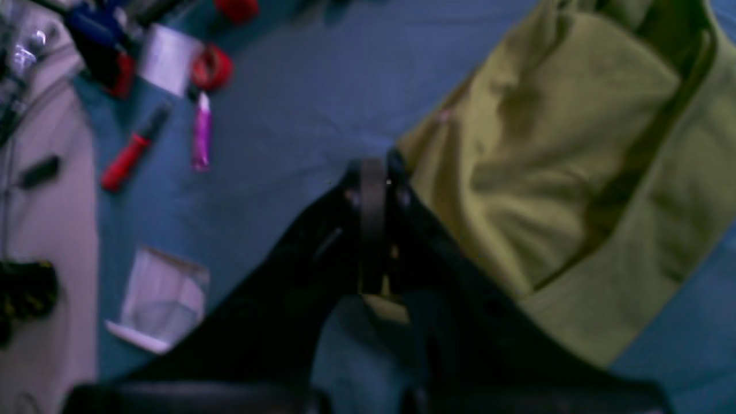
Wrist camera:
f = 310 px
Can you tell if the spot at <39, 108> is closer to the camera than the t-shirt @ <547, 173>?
no
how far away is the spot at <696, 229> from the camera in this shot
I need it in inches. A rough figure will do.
7 inches
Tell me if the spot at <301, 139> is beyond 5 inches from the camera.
yes
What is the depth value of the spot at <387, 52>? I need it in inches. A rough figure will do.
11 inches
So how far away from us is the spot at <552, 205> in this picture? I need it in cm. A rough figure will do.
20 centimeters
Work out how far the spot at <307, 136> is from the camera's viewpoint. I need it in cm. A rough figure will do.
30 centimeters
